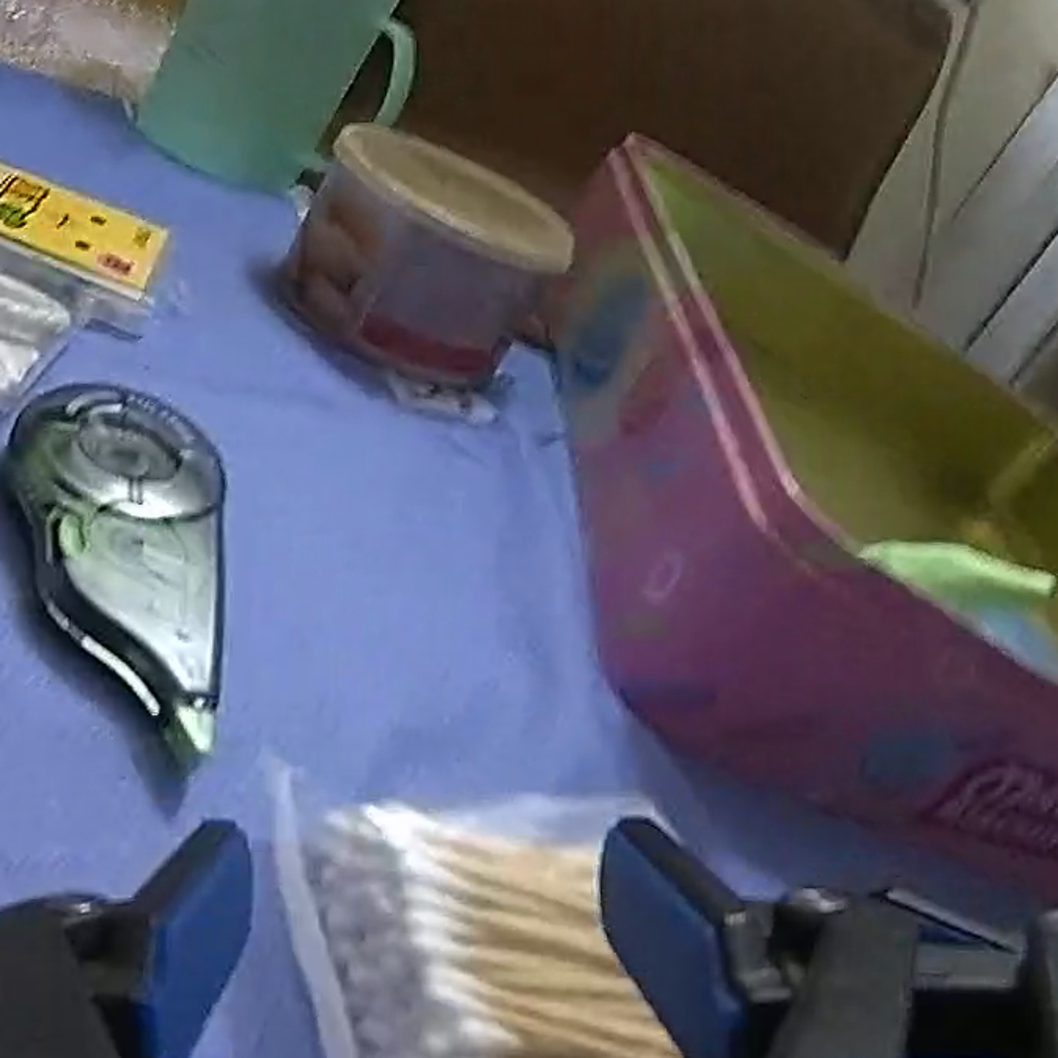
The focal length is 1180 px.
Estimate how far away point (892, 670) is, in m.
0.27
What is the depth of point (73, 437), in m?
0.23
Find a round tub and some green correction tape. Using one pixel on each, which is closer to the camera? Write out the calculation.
Round tub: at (425, 258), depth ≈ 33.7 cm
Green correction tape: at (134, 549), depth ≈ 22.0 cm
Compare the depths: 22.0 < 33.7
Closer: green correction tape
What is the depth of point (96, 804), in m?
0.18
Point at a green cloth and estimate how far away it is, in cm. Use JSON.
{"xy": [967, 573], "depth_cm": 34.3}
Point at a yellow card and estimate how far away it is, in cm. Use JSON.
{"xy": [32, 227], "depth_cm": 29.1}
